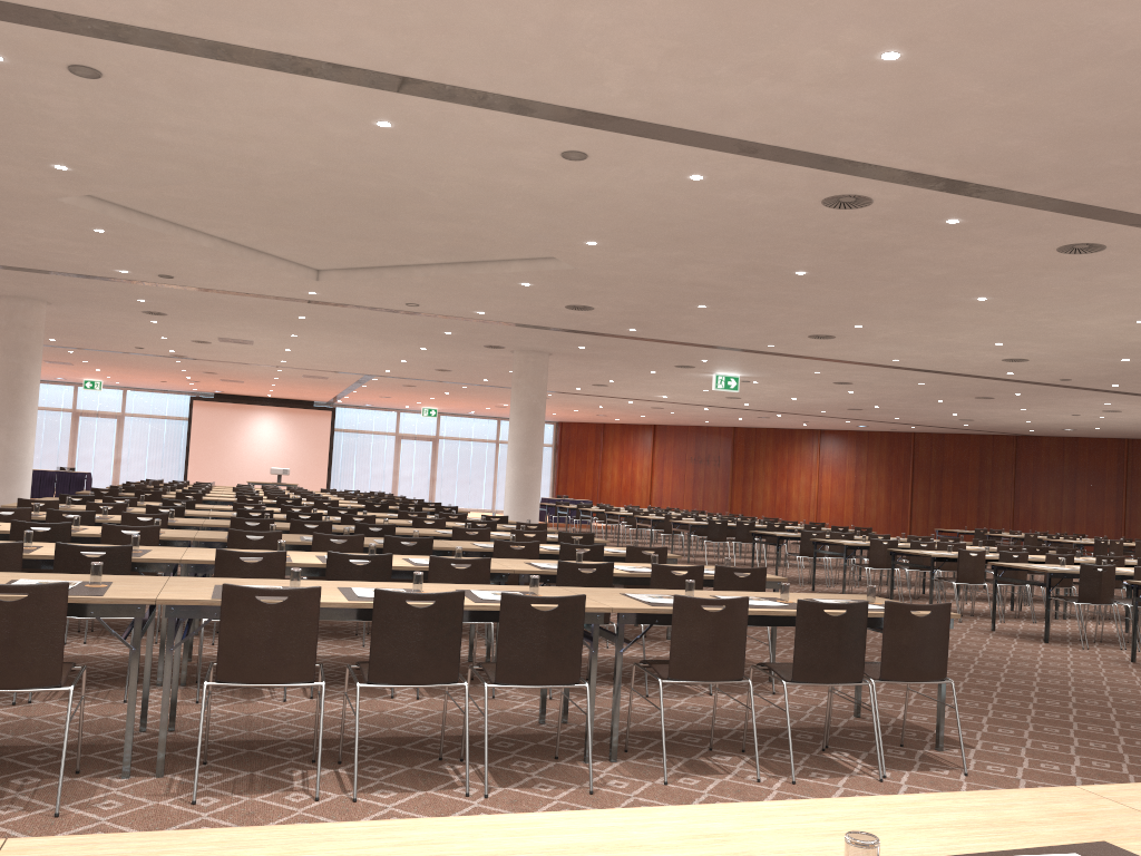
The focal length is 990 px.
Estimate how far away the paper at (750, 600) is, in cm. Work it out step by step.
Endpoints: (713, 596), (787, 603)
Real size ≈ 45.5 cm
Size in the image = sqrt((787 - 713)^2 + (603 - 596)^2) = 74 px
Depth = focal length * real size / size in the image = 990 * 45.5 / 74 = 608.7 cm
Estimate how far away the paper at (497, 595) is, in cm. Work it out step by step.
Endpoints: (465, 592), (521, 594)
Real size ≈ 31.7 cm
Size in the image = sqrt((521 - 465)^2 + (594 - 592)^2) = 56 px
Depth = focal length * real size / size in the image = 990 * 31.7 / 56 = 560.4 cm
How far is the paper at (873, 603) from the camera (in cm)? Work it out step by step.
Endpoints: (817, 598), (884, 606)
Real size ≈ 42.0 cm
Size in the image = sqrt((884 - 817)^2 + (606 - 598)^2) = 67 px
Depth = focal length * real size / size in the image = 990 * 42.0 / 67 = 620.6 cm
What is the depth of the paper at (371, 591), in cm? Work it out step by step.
Endpoints: (351, 588), (404, 591)
Real size ≈ 28.3 cm
Size in the image = sqrt((404 - 351)^2 + (591 - 588)^2) = 53 px
Depth = focal length * real size / size in the image = 990 * 28.3 / 53 = 528.6 cm
